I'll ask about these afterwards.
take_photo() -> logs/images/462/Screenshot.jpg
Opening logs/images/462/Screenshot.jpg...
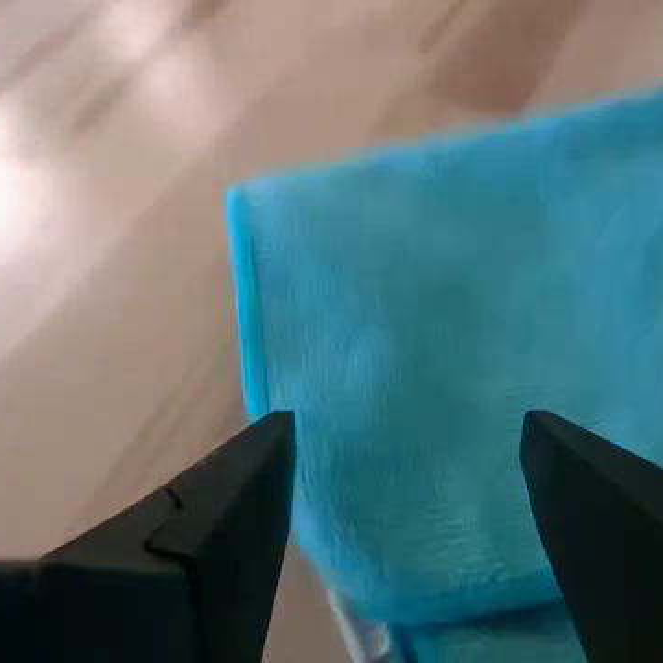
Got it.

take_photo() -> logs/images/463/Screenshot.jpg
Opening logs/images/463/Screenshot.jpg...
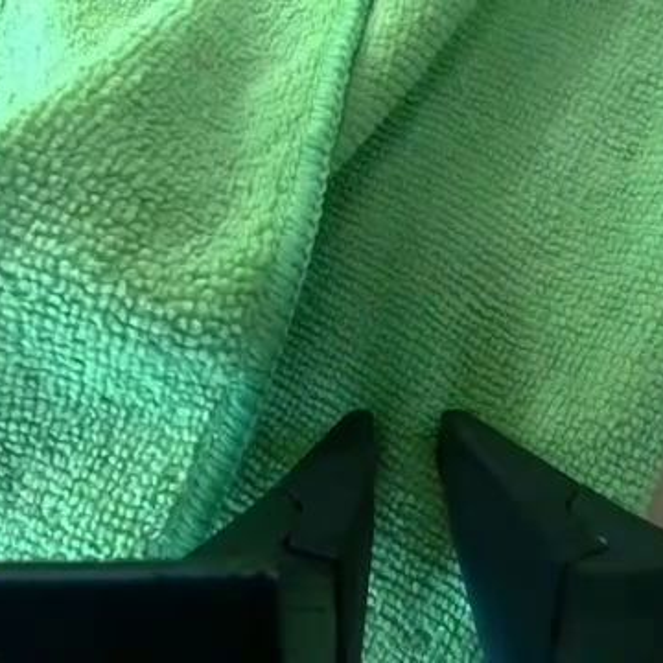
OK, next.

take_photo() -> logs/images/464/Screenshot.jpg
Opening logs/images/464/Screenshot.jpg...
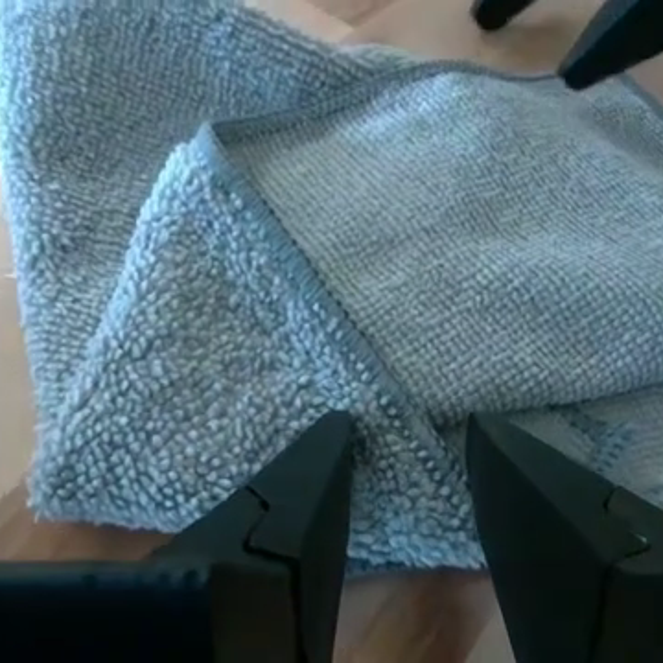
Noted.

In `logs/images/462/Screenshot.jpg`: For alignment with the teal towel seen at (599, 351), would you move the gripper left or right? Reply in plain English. For the teal towel seen at (599, 351), it's right.
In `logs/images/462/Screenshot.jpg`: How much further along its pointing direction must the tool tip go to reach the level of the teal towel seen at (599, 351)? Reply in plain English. Roughly 5 centimeters ahead of the tips.
